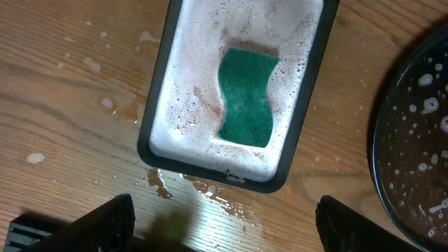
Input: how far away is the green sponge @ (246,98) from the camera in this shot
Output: 27.5cm
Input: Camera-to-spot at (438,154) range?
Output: 31.9cm
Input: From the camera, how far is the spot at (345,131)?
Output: 31.7cm
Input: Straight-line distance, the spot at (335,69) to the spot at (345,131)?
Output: 8.7cm
